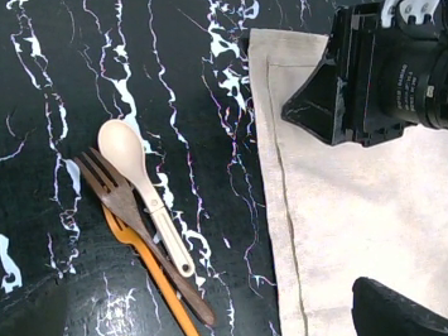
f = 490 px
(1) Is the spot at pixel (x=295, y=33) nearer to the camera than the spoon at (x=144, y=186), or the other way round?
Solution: spoon at (x=144, y=186)
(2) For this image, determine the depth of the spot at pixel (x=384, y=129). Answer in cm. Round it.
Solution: 38
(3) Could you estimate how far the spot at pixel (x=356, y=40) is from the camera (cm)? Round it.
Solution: 35
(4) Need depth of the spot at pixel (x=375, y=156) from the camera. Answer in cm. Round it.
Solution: 49
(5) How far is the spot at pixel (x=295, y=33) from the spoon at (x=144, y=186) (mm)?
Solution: 218
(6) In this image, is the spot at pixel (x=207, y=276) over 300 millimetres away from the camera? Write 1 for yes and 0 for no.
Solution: 1
